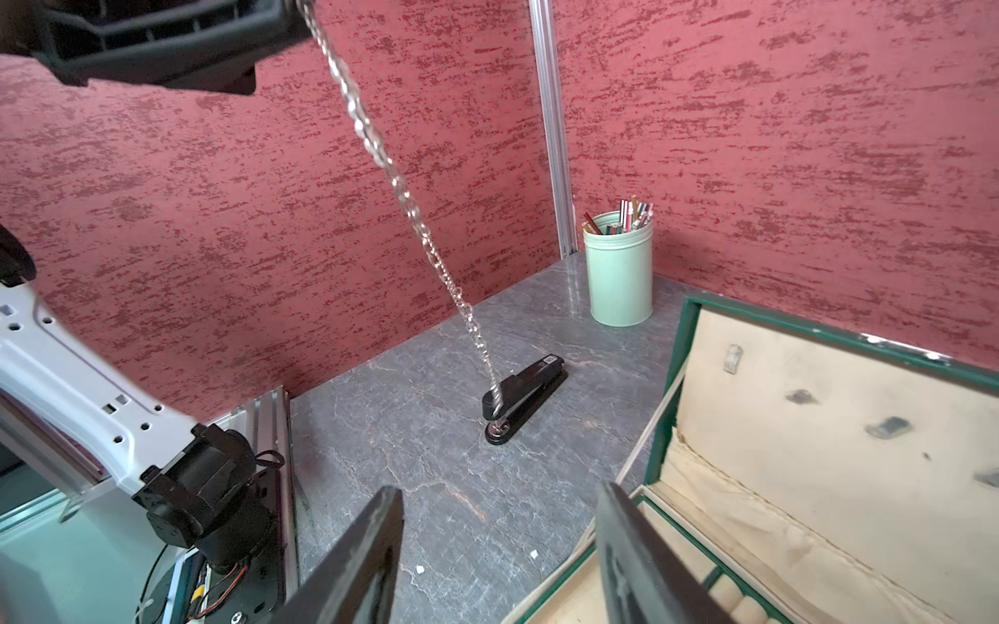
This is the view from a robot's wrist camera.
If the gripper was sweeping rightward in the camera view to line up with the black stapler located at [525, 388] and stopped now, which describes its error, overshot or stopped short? stopped short
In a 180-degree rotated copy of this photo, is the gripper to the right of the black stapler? yes
